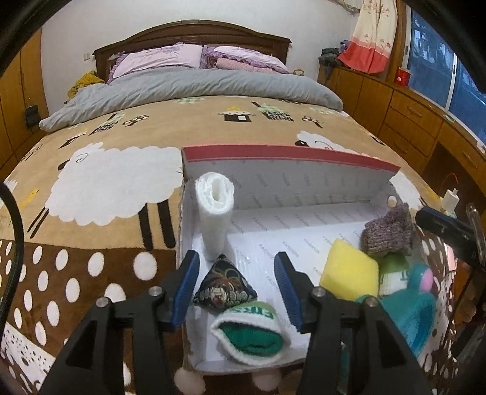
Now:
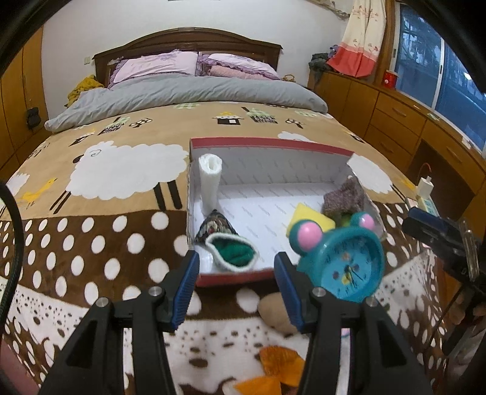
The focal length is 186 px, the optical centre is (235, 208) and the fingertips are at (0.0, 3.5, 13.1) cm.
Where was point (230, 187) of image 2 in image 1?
[243, 213]
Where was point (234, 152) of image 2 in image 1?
[251, 167]
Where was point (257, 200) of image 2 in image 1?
[281, 233]
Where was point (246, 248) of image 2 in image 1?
[272, 336]
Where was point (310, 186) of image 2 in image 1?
[345, 209]
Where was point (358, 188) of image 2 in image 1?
[412, 221]
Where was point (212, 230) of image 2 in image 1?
[218, 301]
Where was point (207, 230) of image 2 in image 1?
[211, 297]
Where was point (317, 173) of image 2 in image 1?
[354, 192]
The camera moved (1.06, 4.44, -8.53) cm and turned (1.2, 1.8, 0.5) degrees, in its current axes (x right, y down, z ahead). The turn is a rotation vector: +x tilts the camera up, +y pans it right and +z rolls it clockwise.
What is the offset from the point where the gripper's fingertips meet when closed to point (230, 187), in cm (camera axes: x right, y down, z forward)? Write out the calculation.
Match in image 1: (243, 213)
Lens distortion: small
With the camera's turn undone = (243, 213) rotated by (-1.2, -1.8, -0.5) degrees = (237, 217)
Disparity in y = 217 − 187 = 30 px
Pixels from centre = 217 − 208 = 9 px
Depth = (focal length × move down − pixels from centre × move ahead) ÷ disparity = (186 × 4.44 − 9 × (-8.53)) ÷ 30 = (825.84 − (-76.77)) ÷ 30 = 902.61 ÷ 30 = 30.1 cm
Right of the camera = (x − centre x) × depth ÷ focal length = (230 − 235) × 30.1 ÷ 186 = -0.8 cm
Down from the camera = (y − centre y) × depth ÷ focal length = (187 − 208) × 30.1 ÷ 186 = -3.4 cm
Offset = (right, down, depth) − fingertips = (-0.8, -3.4, 30.1) − (0.0, 3.5, 13.1) = (-0.8, -6.9, 17.0) cm
Would the fingertips close on that exact spot? no
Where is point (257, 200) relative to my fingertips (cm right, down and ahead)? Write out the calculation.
Match in image 1: (281, 233)
Lens distortion: small
With the camera's turn undone = (281, 233) rotated by (-1.2, -1.8, -0.5) degrees = (275, 236)
Disparity in y = 236 − 200 = 36 px
Pixels from centre = 236 − 208 = 28 px
Depth = (focal length × move down − pixels from centre × move ahead) ÷ disparity = (186 × 4.44 − 28 × (-8.53)) ÷ 36 = (825.84 − (-238.84)) ÷ 36 = 1064.68 ÷ 36 = 29.6 cm
Right of the camera = (x − centre x) × depth ÷ focal length = (257 − 235) × 29.6 ÷ 186 = 3.5 cm
Down from the camera = (y − centre y) × depth ÷ focal length = (200 − 208) × 29.6 ÷ 186 = -1.3 cm
Offset = (right, down, depth) − fingertips = (3.5, -1.3, 29.6) − (0.0, 3.5, 13.1) = (3.5, -4.8, 16.5) cm
Would the fingertips close on that exact spot? no
